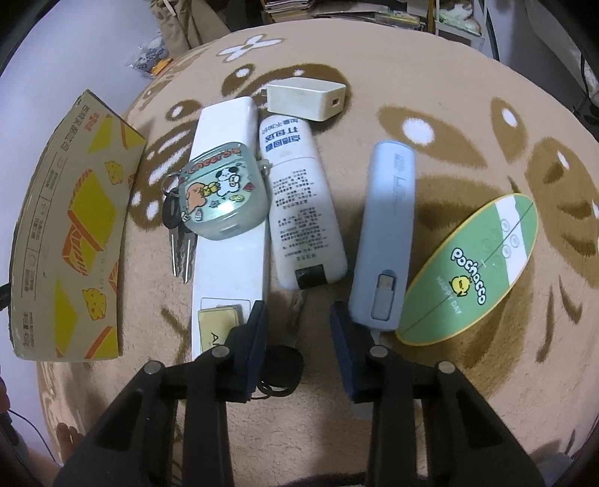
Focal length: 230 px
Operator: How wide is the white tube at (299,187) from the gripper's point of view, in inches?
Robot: 1.5 in
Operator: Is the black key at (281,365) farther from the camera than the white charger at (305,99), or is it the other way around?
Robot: the white charger
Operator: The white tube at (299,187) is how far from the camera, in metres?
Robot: 0.134 m
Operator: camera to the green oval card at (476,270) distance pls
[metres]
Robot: 0.107 m
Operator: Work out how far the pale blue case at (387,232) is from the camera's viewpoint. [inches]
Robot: 4.4 in
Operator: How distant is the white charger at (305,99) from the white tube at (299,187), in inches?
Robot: 2.6 in
